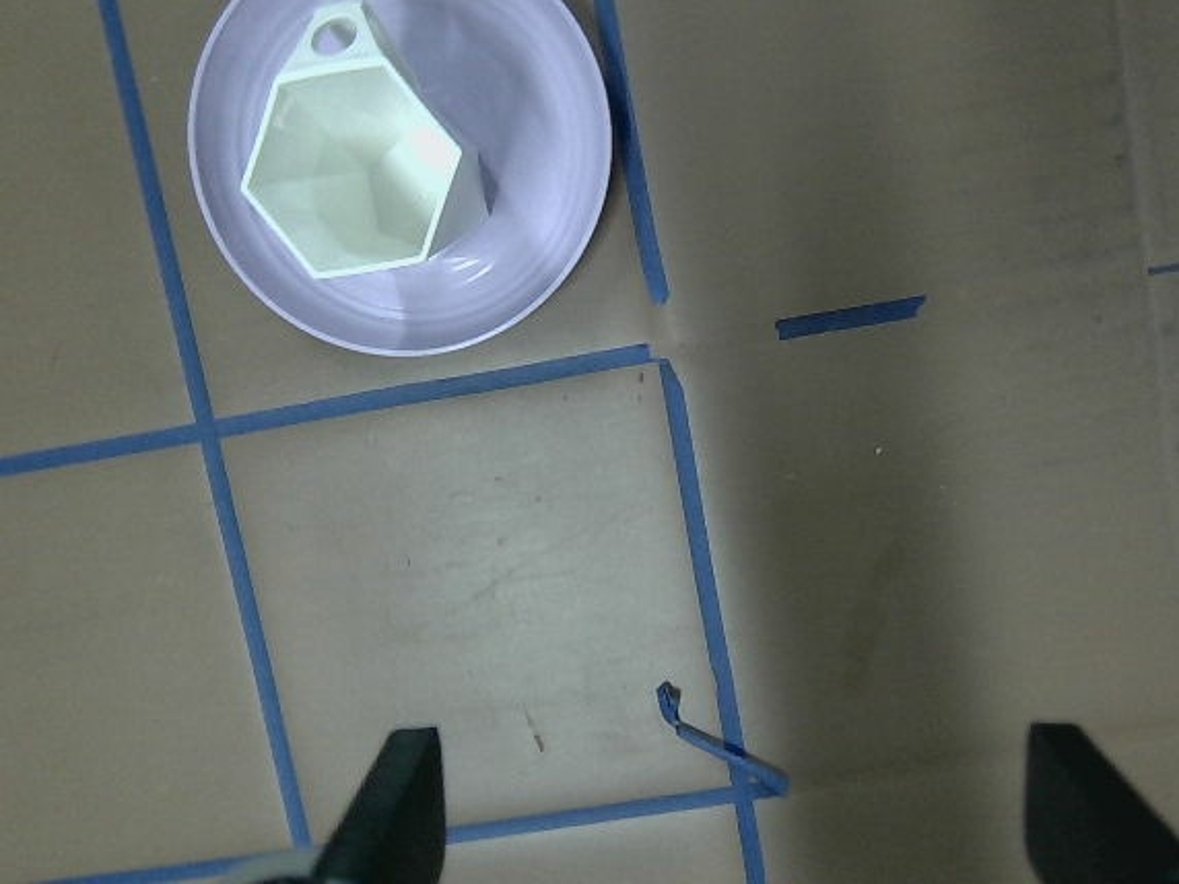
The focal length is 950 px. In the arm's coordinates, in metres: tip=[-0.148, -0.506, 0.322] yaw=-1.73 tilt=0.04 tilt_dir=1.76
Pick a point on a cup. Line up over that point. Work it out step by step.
Cup: pixel (349, 170)
Spot straight below the gripper: (715, 429)
Offset right in the image ~ -0.172 m
Offset up in the image ~ 0.128 m
Image right, in the arm's axes = (cos(yaw), sin(yaw)) = (cos(-1.73), sin(-1.73)) = (-0.159, -0.987)
Image up, in the arm's axes = (-sin(yaw), cos(yaw)) = (0.987, -0.159)
Move = offset right * image right + offset up * image up = -0.172 * (-0.159, -0.987) + 0.128 * (0.987, -0.159) = (0.154, 0.149) m
New position = tip + move = (-0.148, -0.506) + (0.154, 0.149) = (0.006, -0.357) m
Length of the move = sqrt(0.154**2 + 0.149**2) = 0.214 m
Lined up already (within 0.02 m)? 0.214 >= 0.02, so no
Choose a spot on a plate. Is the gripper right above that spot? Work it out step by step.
Plate: pixel (524, 235)
Spot straight below the gripper: (715, 429)
Offset right in the image ~ -0.095 m
Offset up in the image ~ 0.098 m
Image right, in the arm's axes = (cos(yaw), sin(yaw)) = (cos(-1.73), sin(-1.73)) = (-0.159, -0.987)
Image up, in the arm's axes = (-sin(yaw), cos(yaw)) = (0.987, -0.159)
Move = offset right * image right + offset up * image up = -0.095 * (-0.159, -0.987) + 0.098 * (0.987, -0.159) = (0.112, 0.078) m
New position = tip + move = (-0.148, -0.506) + (0.112, 0.078) = (-0.036, -0.428) m
Length of the move = sqrt(0.112**2 + 0.078**2) = 0.136 m
Lined up (within 0.02 m)? 0.136 >= 0.02, so no
